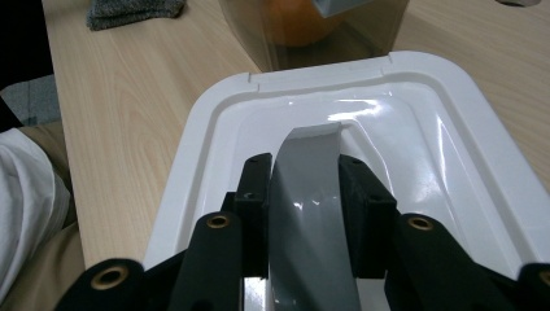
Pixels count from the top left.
The distance from the camera to the handle at <305, 214> is 0.08 m.
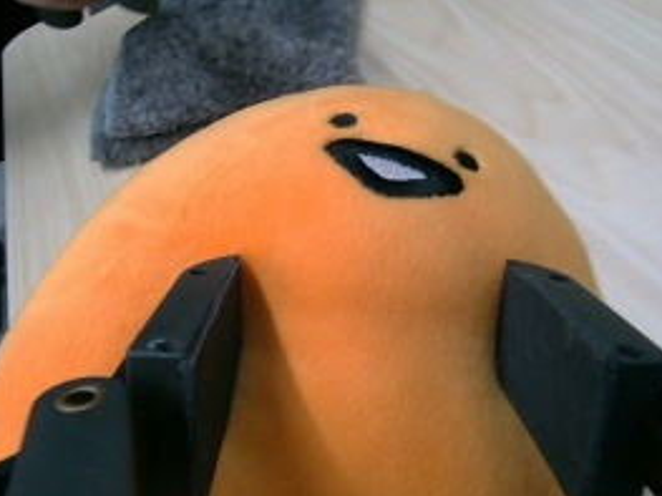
The distance from the camera to the plush at <288, 210> is 0.11 m.
